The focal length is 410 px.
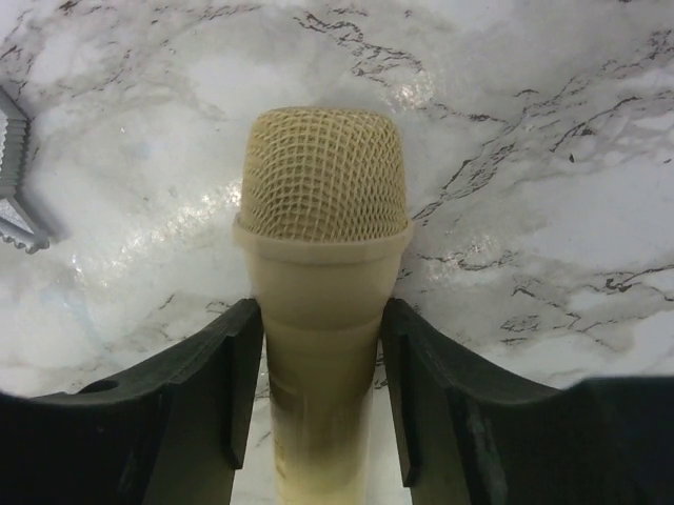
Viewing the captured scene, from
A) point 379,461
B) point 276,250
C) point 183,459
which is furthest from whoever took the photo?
point 379,461

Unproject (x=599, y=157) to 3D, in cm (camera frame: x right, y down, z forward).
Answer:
(8.7, -3.3, 13.7)

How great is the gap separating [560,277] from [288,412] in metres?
0.109

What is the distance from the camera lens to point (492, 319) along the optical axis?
15.4cm

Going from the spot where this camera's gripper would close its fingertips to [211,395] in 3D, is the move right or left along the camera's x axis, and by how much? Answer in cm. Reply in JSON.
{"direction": "left", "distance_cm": 2.1}

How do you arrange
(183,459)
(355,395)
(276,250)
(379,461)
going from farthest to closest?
(379,461)
(355,395)
(276,250)
(183,459)

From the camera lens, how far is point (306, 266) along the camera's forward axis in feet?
0.393

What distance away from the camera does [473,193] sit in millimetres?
141

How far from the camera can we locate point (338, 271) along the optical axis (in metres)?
0.121

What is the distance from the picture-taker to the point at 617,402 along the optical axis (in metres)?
0.032

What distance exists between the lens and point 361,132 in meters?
0.118

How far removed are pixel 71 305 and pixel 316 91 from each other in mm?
121

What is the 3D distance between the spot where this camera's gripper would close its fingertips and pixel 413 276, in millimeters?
35

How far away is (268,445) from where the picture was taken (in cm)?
17.1

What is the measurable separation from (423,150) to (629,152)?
69mm

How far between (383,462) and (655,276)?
0.127m

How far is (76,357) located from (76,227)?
5.3 centimetres

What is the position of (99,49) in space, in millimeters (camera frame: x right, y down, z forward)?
(-77, -66, 132)

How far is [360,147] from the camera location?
0.387ft

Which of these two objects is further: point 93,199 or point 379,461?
point 379,461

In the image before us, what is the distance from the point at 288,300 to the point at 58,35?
0.112 meters

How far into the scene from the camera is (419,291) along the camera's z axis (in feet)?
0.497

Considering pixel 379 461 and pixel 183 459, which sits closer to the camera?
pixel 183 459

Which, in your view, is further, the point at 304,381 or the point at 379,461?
the point at 379,461

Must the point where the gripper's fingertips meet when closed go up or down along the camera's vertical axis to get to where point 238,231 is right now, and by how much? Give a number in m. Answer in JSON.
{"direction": "up", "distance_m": 0.027}

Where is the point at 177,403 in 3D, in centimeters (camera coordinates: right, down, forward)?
(-2.7, 2.5, 6.9)

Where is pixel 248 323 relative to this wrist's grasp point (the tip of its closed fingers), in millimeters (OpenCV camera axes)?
(-21, 0, -29)
